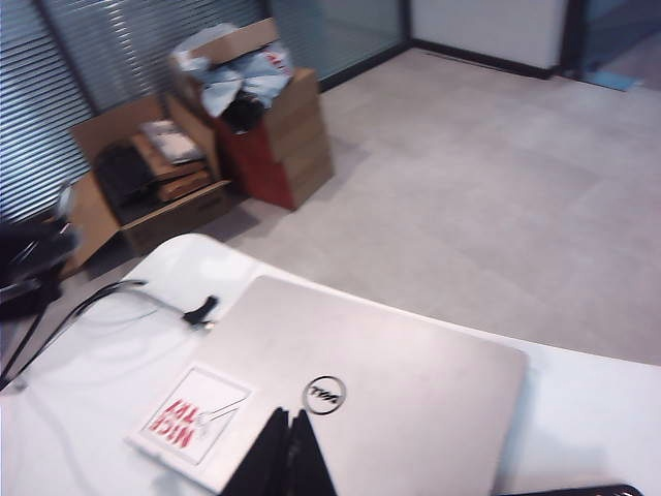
1. Which side of the red-and-white sticker near (193, 416) is its near side to the gripper, left or right, as the camera sees it?
Right.
2. Does moving the red-and-white sticker near (193, 416) rightward, as the camera sees it, eat into the gap between it and the round Dell logo near (325, 395)?
Yes.
